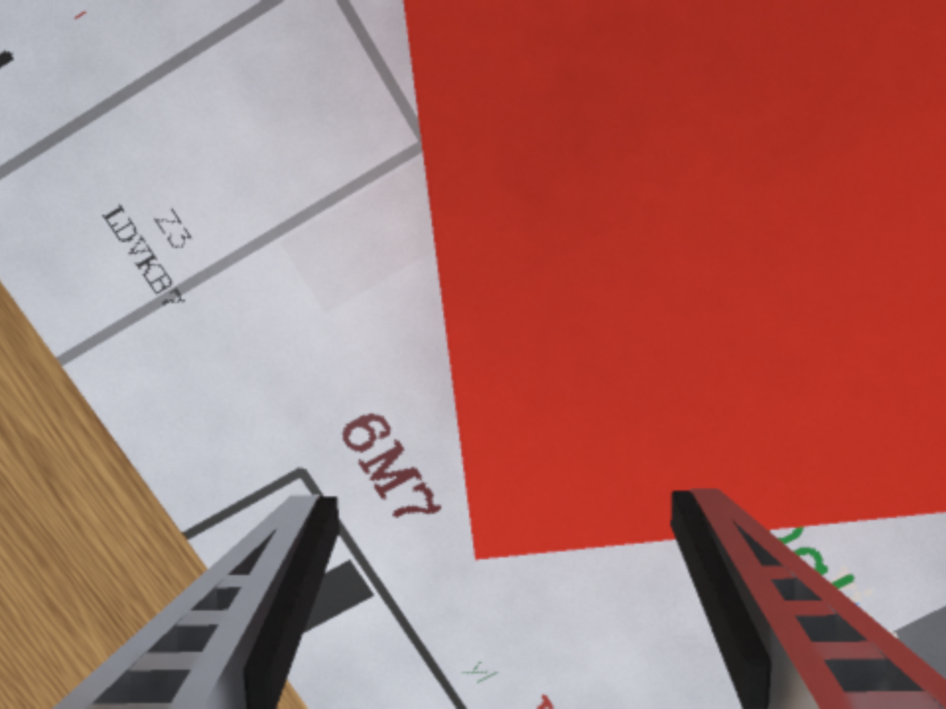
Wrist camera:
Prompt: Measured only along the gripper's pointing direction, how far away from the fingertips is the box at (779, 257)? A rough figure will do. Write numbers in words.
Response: Eleven centimetres

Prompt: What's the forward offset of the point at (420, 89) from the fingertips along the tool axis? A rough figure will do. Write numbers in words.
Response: Eleven centimetres

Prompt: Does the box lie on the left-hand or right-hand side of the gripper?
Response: Right

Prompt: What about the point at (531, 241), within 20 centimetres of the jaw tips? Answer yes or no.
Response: Yes

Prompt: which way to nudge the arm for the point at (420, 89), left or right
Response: Left

